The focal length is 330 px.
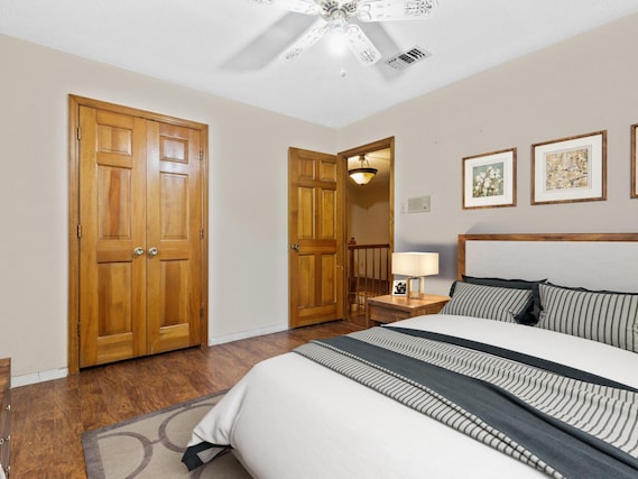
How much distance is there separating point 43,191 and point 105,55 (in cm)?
123

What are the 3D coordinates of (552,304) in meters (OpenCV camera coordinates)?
(1.45, 0.41, 2.06)

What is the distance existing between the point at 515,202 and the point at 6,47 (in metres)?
4.14

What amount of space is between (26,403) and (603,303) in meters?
3.72

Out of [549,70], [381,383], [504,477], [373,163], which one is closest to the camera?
[504,477]

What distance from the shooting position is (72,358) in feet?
8.97

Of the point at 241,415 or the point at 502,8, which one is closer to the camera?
the point at 241,415

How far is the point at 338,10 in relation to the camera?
1.99m

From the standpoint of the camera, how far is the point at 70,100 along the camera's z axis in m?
2.72

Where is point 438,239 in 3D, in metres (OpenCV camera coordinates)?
(1.21, 0.00, 3.33)

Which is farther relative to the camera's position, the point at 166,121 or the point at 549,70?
the point at 166,121

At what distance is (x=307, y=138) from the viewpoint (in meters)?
4.27

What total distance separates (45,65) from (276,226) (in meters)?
2.44

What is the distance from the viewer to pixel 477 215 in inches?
119

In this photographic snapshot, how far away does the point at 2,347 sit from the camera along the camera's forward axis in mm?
2480

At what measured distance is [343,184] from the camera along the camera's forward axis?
4.52 m

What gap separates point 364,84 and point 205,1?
5.42 ft

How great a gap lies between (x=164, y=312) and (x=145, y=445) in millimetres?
1548

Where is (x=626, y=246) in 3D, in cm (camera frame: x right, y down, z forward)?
(198, 4, 212)

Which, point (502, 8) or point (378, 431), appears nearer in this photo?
point (378, 431)

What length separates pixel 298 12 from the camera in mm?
2075

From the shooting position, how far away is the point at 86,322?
9.20 ft

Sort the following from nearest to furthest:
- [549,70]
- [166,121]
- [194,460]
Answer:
1. [194,460]
2. [549,70]
3. [166,121]
